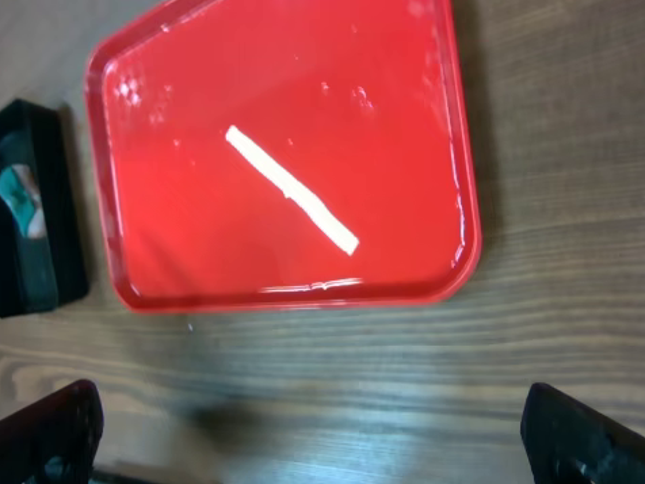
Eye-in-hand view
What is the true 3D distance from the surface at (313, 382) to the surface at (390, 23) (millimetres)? approx 293 mm
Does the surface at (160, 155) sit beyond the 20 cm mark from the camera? yes
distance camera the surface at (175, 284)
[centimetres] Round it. Maybe 46 cm.
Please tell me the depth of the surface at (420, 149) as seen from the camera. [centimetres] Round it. That's 31 cm.
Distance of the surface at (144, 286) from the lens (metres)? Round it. 0.49 m.
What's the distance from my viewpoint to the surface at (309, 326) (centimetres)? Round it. Estimated at 38 cm.
